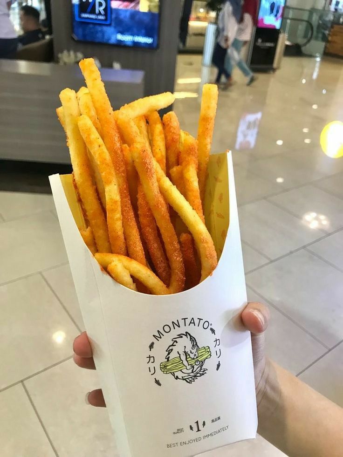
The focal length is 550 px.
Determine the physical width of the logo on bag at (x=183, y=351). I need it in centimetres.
4.6 centimetres

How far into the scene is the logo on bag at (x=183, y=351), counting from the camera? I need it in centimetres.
33.5 centimetres

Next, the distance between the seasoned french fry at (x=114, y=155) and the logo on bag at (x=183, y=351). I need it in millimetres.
126 millimetres

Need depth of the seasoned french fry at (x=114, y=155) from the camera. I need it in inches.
12.9 inches

